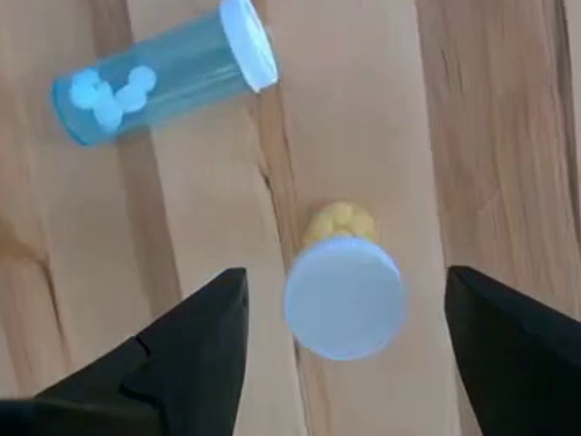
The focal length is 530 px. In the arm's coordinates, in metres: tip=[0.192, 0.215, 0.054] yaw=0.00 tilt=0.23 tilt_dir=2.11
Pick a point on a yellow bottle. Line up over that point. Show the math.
Yellow bottle: at (342, 308)
Where the gripper would land: (356, 284)
Gap right in the picture ≈ -0.003 m
Gap up in the picture ≈ -0.005 m
Picture right, in the arm's axes = (cos(yaw), sin(yaw)) = (cos(0.00), sin(0.00)) = (1.000, 0.000)
Picture up, in the arm's axes = (-sin(yaw), cos(yaw)) = (0.000, 1.000)
Move = gap right · picture right + gap up · picture up = -0.003 · (1.000, 0.000) + (-0.005) · (0.000, 1.000) = (-0.003, -0.005) m
Goal = tip + move = (0.192, 0.215) + (-0.003, -0.005) = (0.189, 0.210) m
Distance to move = √((-0.003)² + (-0.005)²) = 0.006 m
Lined up before moving (within 0.02 m)? 0.006 < 0.02, so yes
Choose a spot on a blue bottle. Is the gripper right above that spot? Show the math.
Blue bottle: at (164, 69)
Where the gripper would land: (356, 284)
Gap right in the picture ≈ -0.059 m
Gap up in the picture ≈ 0.048 m
Picture right, in the arm's axes = (cos(yaw), sin(yaw)) = (cos(0.00), sin(0.00)) = (1.000, 0.000)
Picture up, in the arm's axes = (-sin(yaw), cos(yaw)) = (0.000, 1.000)
Move = gap right · picture right + gap up · picture up = -0.059 · (1.000, 0.000) + 0.048 · (0.000, 1.000) = (-0.059, 0.048) m
Goal = tip + move = (0.192, 0.215) + (-0.059, 0.048) = (0.133, 0.263) m
Distance to move = √((-0.059)² + 0.048²) = 0.076 m
Lined up (within 0.02 m)? 0.076 ≥ 0.02, so no
